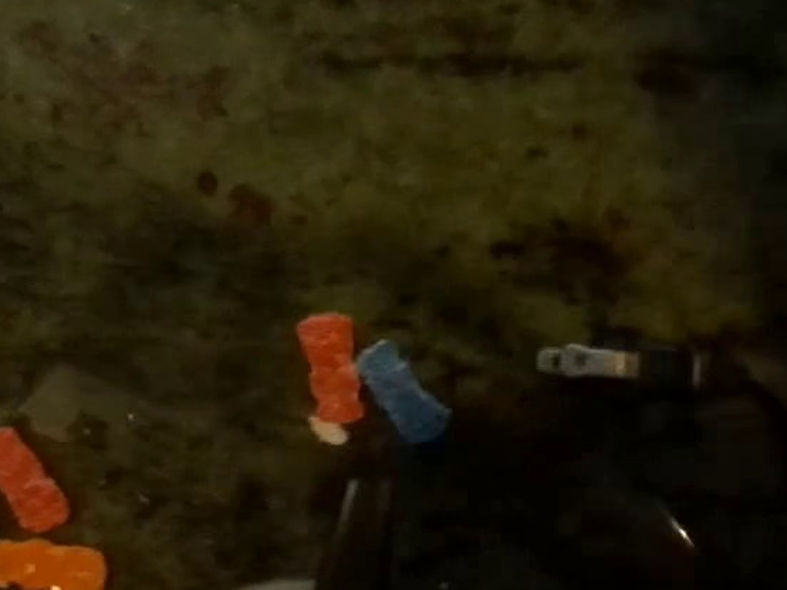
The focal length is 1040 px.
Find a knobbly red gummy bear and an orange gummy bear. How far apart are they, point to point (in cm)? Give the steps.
Knobbly red gummy bear: pixel (330, 364), depth: about 26.2 cm
Orange gummy bear: pixel (49, 570), depth: about 27.4 cm
Difference across the image: about 9.3 cm
Depth difference = 27.4 - 26.2 = 1.2 cm
Total distance = sqrt(difference across the image^2 + depth difference^2) = sqrt(9.3^2 + 1.2^2) = 9.4 cm
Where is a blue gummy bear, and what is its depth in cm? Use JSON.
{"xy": [405, 391], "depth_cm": 26.7}
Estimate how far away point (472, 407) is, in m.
0.28
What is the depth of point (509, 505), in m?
0.29
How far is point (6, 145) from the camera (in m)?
0.24
